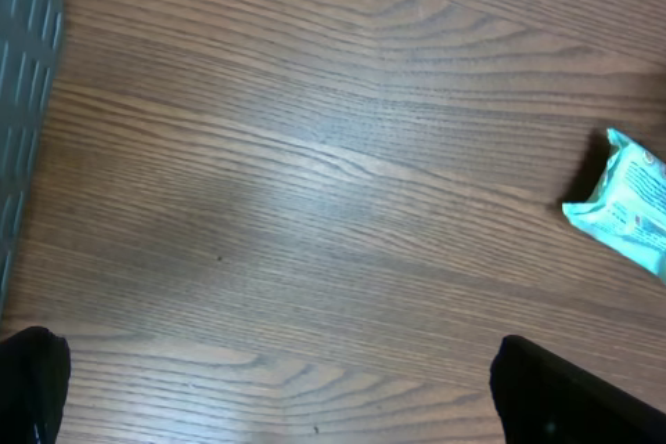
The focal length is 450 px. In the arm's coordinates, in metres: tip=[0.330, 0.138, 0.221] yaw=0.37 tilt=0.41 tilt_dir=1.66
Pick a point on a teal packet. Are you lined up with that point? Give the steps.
Teal packet: pixel (648, 213)
Spot straight below the gripper: (237, 222)
Offset right in the image ≈ 0.306 m
Offset up in the image ≈ 0.008 m
Image right, in the arm's axes = (cos(yaw), sin(yaw)) = (cos(0.37), sin(0.37)) = (0.932, 0.362)
Image up, in the arm's axes = (-sin(yaw), cos(yaw)) = (-0.362, 0.932)
Move = offset right × image right + offset up × image up = 0.306 × (0.932, 0.362) + 0.008 × (-0.362, 0.932) = (0.282, 0.118) m
Target = tip + move = (0.330, 0.138) + (0.282, 0.118) = (0.612, 0.256) m
Distance to move = √(0.282² + 0.118²) = 0.306 m
Lined up (within 0.02 m)? 0.306 ≥ 0.02, so no
